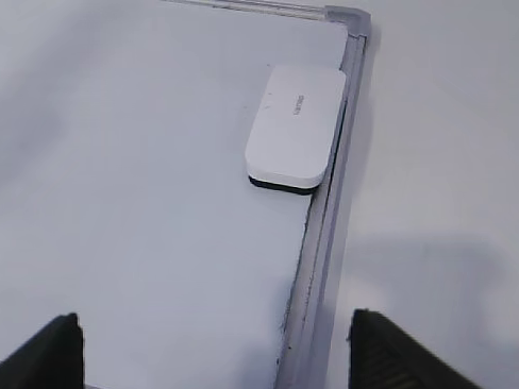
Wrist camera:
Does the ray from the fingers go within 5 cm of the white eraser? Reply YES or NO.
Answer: NO
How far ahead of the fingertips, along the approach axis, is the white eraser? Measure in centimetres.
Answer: ~28 cm
